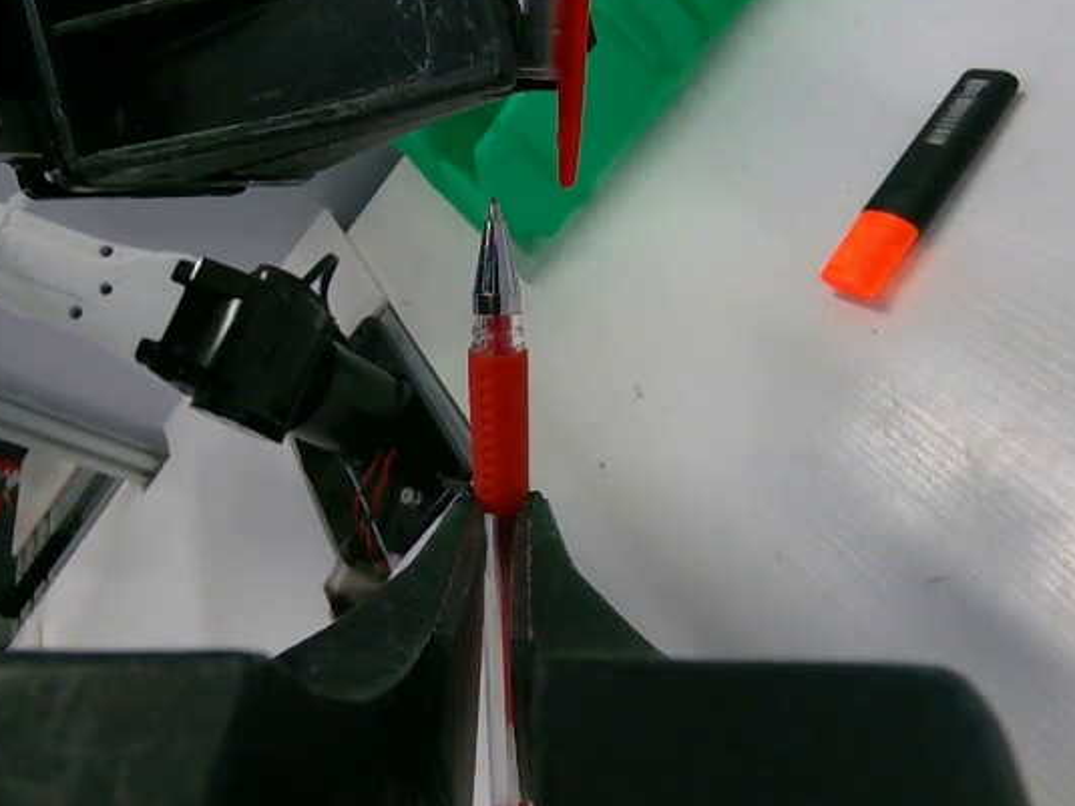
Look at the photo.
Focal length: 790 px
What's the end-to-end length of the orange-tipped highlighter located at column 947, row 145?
10.6 cm.
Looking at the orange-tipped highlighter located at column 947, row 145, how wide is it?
2.4 cm.
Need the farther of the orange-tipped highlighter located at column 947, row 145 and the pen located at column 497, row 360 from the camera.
The orange-tipped highlighter.
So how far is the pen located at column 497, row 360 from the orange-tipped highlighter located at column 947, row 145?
26.5 cm.
